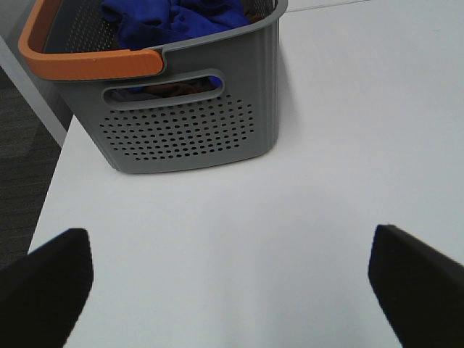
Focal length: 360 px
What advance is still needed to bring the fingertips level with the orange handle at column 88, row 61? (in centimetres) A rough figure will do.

23 centimetres

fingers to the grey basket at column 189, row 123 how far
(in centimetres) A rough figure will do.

28 centimetres

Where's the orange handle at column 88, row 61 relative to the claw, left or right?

Left

